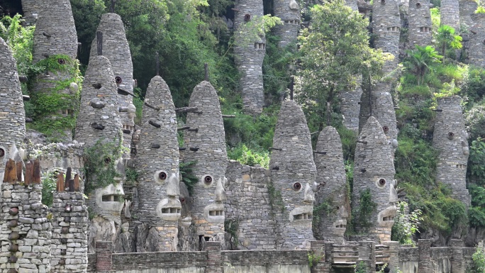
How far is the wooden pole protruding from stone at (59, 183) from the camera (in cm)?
2203.1
